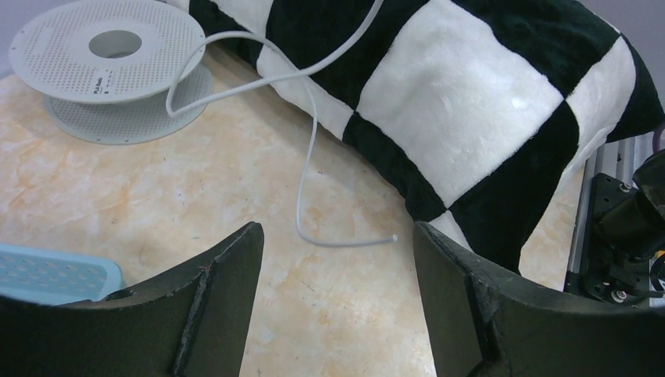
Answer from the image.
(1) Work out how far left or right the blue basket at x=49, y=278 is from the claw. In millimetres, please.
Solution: left by 225
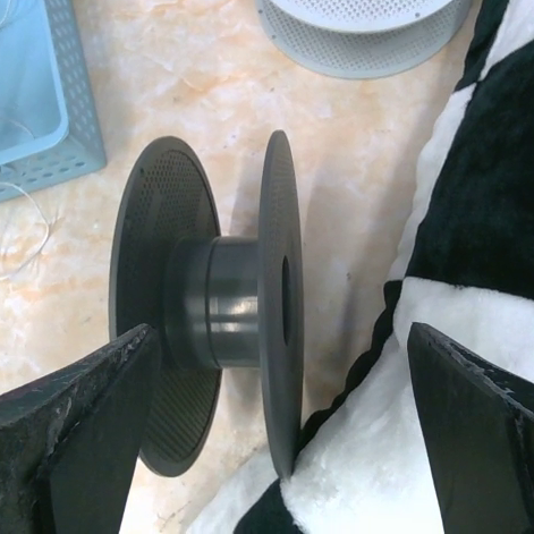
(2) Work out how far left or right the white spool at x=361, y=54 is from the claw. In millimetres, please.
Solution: right by 59
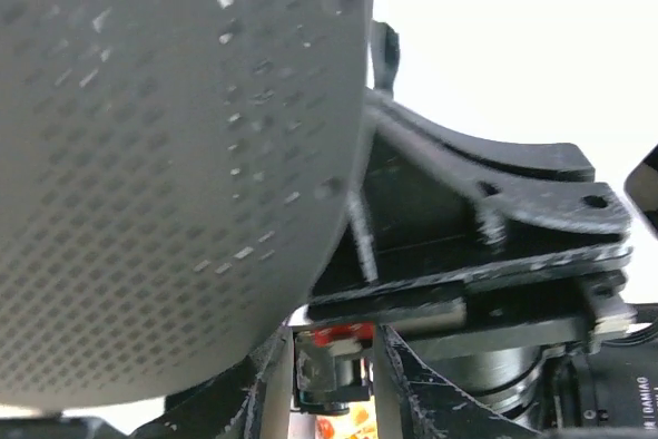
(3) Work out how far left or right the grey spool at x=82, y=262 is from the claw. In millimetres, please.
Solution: left by 49
